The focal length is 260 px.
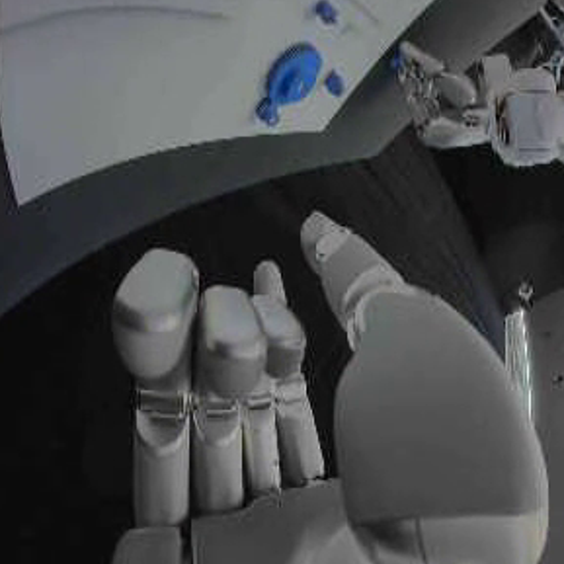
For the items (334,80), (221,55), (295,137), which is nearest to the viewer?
(221,55)

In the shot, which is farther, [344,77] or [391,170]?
[391,170]

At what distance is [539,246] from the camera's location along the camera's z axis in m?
1.723

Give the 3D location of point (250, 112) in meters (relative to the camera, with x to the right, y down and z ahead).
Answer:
(-0.036, -0.143, 0.260)

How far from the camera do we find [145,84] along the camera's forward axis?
0.509 ft

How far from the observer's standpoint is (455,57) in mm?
400

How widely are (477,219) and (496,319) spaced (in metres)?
0.829

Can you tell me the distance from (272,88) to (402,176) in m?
1.721

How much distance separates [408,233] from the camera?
57.45 inches

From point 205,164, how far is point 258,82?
9.9 cm

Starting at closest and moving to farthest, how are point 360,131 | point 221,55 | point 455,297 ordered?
1. point 221,55
2. point 360,131
3. point 455,297

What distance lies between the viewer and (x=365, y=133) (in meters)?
0.544

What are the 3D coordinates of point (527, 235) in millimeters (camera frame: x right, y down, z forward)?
(2294, -464, 1779)

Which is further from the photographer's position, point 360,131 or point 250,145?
point 360,131

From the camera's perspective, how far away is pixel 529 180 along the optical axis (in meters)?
1.611

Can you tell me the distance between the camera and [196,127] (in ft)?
0.744

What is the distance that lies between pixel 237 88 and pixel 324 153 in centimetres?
31.8

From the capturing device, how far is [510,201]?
1.814 meters

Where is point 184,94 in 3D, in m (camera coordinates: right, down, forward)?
(-0.079, -0.119, 0.187)

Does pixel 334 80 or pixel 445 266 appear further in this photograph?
pixel 445 266

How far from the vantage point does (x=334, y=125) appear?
423 mm

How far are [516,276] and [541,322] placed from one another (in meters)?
0.483

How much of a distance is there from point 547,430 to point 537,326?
1.017m
